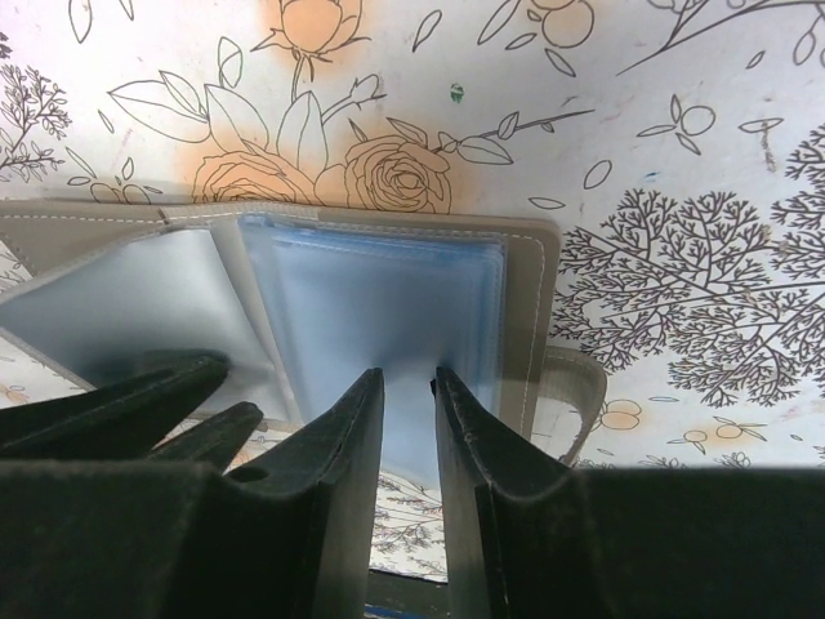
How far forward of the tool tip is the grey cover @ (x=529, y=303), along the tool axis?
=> around 0.6 centimetres
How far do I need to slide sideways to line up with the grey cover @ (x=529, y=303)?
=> right: 3.2 centimetres
